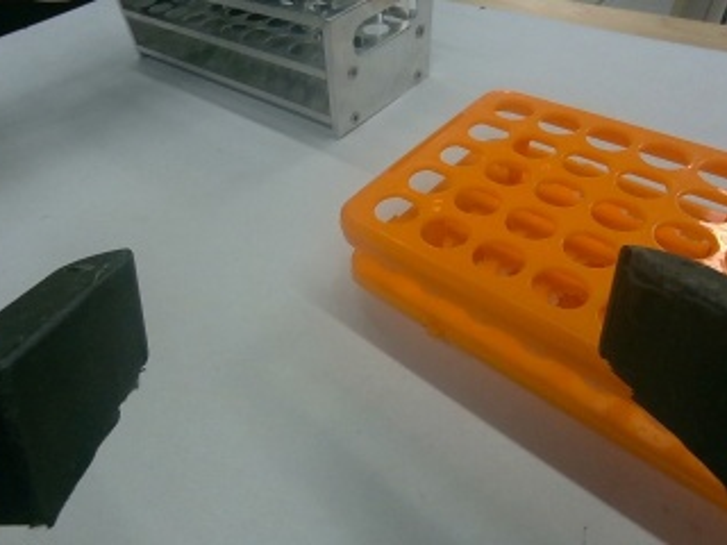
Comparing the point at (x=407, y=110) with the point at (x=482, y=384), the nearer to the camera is the point at (x=482, y=384).
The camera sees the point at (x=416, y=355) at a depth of 20.6 centimeters.
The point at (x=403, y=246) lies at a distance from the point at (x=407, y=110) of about 18.6 centimeters.
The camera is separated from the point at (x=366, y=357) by 20.6 centimeters.
